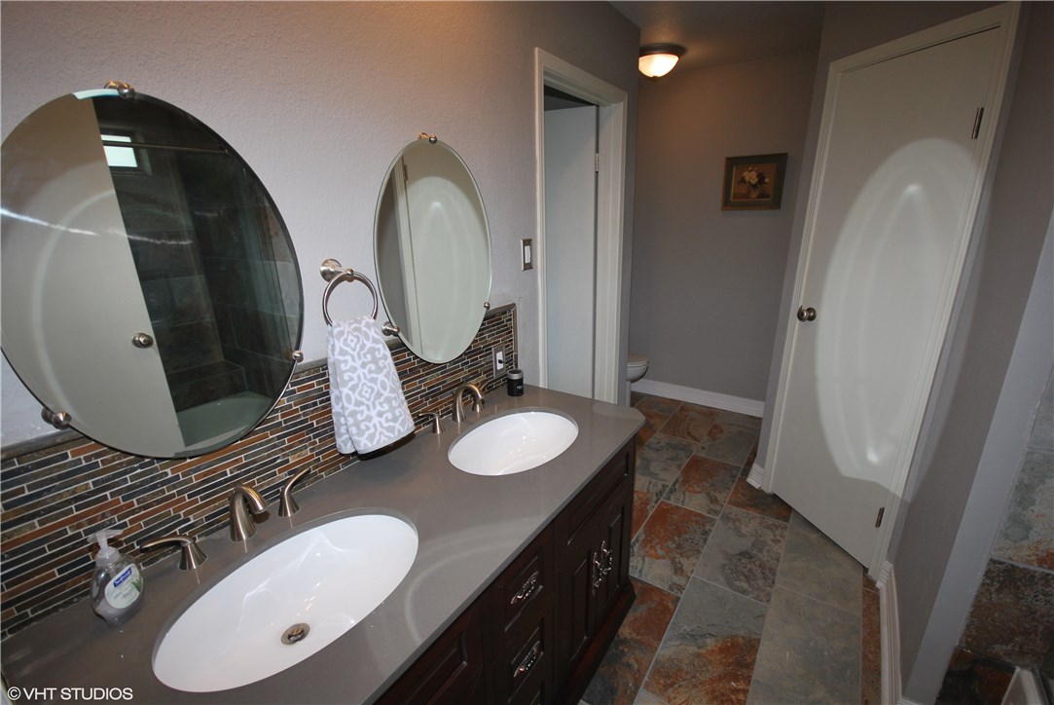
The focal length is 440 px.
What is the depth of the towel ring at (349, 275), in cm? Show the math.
Edge pixels: (322, 262), (398, 334)
True span ≈ 26.0 cm
Span in the image = √((398 − 322)² + (334 − 262)²) = 105 px
Distance = focal length × true span / span in the image = 440 × 26.0 / 105 = 109.0 cm
